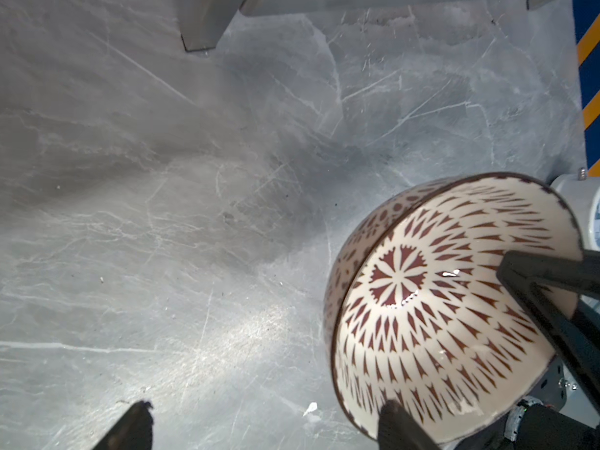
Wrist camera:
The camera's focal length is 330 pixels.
do i go right to grab the white lattice bowl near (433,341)? Answer: Yes.
Would the gripper still be short of the white lattice bowl after advancing 0.097 m in the direction it points? Answer: No.
What's the approach distance from the fingertips to the white alarm clock? Answer: Close to 0.258 m.
